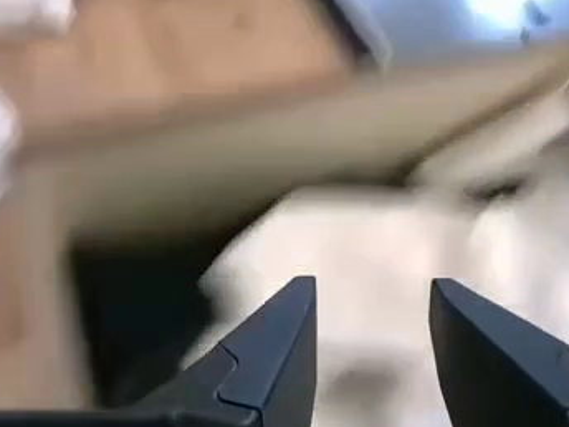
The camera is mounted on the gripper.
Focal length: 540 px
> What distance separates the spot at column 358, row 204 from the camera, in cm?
Roughly 22.2 cm.
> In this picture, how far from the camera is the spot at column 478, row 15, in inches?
74.5 in.
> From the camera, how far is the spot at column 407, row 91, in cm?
The depth is 22.8 cm.
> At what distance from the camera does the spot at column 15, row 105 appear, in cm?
I'd estimate 42.0 cm.
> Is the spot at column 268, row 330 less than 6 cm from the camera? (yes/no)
no
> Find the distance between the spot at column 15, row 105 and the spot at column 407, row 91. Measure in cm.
Just about 32.2 cm.
